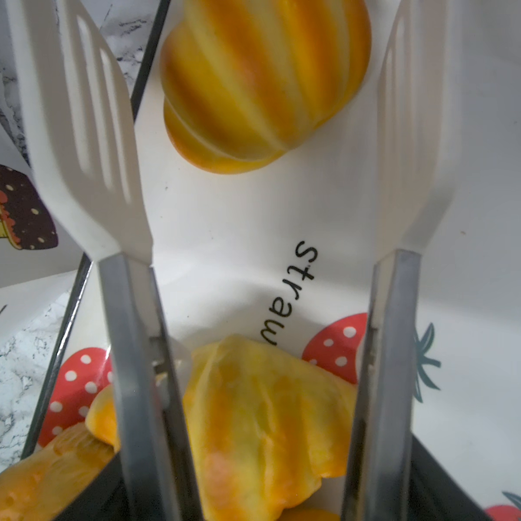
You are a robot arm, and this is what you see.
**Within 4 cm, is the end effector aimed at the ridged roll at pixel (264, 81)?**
Nope.

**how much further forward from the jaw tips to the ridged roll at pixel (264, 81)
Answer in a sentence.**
Only counting the approach direction, the ridged roll at pixel (264, 81) is forward of the fingertip plane by 4.9 cm.

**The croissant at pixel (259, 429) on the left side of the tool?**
Yep.

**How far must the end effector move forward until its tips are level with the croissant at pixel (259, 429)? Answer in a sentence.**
The forward offset of the croissant at pixel (259, 429) from the gripper's fingertips along the gripper's axis is 1.1 cm.

